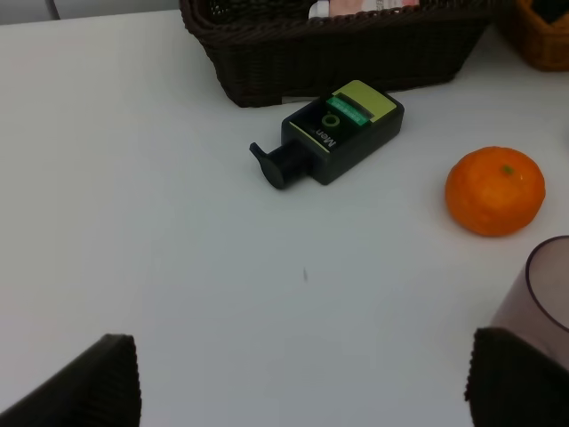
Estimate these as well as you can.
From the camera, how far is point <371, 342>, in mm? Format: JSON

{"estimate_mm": 381}

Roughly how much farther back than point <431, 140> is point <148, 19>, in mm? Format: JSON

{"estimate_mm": 126}

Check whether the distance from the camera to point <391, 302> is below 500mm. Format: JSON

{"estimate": true}

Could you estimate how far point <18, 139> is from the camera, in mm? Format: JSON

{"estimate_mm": 506}

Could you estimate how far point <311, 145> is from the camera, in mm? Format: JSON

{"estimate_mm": 455}

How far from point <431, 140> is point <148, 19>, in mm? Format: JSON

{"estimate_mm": 358}

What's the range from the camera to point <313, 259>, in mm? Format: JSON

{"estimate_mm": 425}

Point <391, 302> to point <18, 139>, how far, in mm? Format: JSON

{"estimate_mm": 370}

